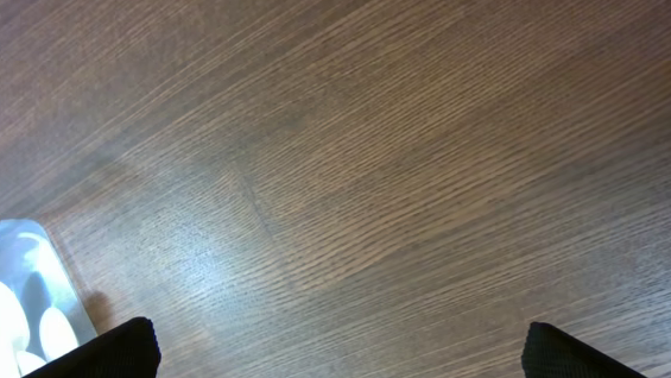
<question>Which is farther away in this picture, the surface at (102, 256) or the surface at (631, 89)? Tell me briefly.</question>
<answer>Probably the surface at (102, 256).</answer>
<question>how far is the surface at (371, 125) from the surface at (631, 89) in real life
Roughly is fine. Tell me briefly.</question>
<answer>My estimate is 0.14 meters.</answer>
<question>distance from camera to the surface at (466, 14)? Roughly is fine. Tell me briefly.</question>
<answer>Maybe 0.22 meters.</answer>
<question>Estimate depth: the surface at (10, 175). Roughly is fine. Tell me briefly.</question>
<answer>Somewhere near 0.30 meters.</answer>
